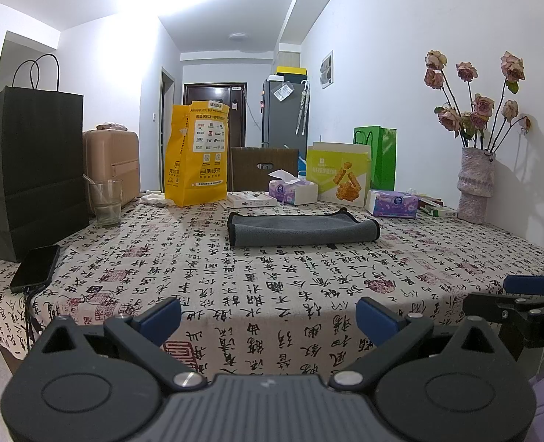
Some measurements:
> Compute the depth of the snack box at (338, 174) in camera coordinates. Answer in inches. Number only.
33.6
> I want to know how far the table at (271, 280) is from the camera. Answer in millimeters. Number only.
363
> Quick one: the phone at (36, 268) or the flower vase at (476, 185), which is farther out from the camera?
flower vase
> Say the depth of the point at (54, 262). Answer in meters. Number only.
0.342
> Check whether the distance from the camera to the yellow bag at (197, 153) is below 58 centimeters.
no
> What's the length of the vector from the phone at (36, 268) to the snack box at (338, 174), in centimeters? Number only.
82.9
